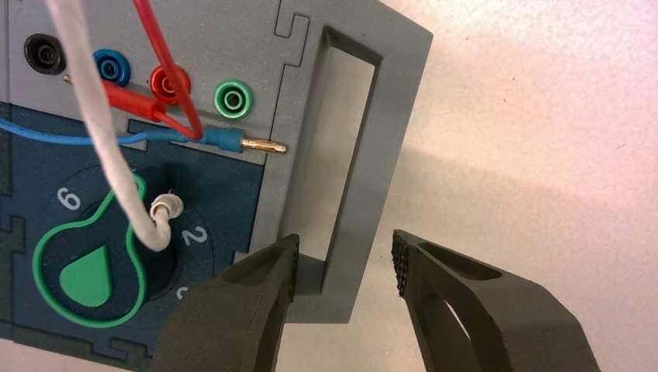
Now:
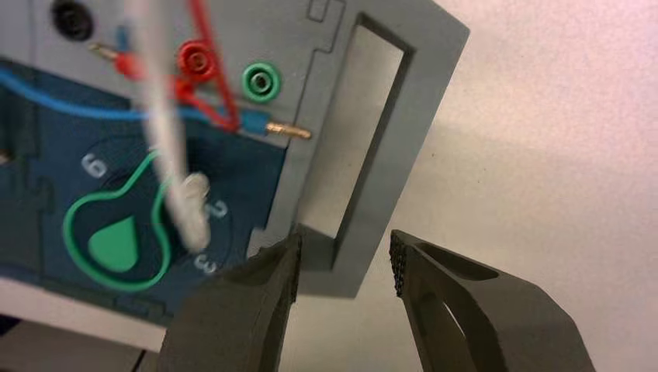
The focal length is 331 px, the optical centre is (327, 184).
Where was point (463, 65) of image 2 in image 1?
[403, 179]
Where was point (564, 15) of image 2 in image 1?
[488, 142]
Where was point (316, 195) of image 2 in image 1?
hidden
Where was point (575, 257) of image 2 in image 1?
hidden
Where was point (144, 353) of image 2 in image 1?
out of view
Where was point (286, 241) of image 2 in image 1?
on the gripper
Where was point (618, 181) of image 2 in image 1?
[550, 282]
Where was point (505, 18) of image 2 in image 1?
[437, 142]
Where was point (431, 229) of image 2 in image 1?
[381, 323]
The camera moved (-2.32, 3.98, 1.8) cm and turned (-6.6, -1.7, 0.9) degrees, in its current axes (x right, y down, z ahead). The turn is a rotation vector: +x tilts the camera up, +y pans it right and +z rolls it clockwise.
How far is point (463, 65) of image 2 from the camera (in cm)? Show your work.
In image 1: (403, 179)
Lens distortion: small
With the camera's turn undone = (403, 179) rotated by (6.6, 1.7, -0.9) degrees = (414, 139)
Disparity in y = 139 − 65 = 74 px
Pixels from centre = 139 − 184 = -45 px
Depth = (focal length × move down − pixels from centre × move ahead) ÷ disparity = (331 × 3.98 − (-45) × 1.8) ÷ 74 = (1317.38 − (-81)) ÷ 74 = 1398.38 ÷ 74 = 18.9 cm
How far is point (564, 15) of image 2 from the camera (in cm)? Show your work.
In image 1: (488, 142)
Lens distortion: small
With the camera's turn undone = (488, 142) rotated by (6.6, 1.7, -0.9) degrees = (503, 99)
Disparity in y = 99 − 15 = 84 px
Pixels from centre = 99 − 184 = -85 px
Depth = (focal length × move down − pixels from centre × move ahead) ÷ disparity = (331 × 3.98 − (-85) × 1.8) ÷ 84 = (1317.38 − (-153)) ÷ 84 = 1470.38 ÷ 84 = 17.5 cm
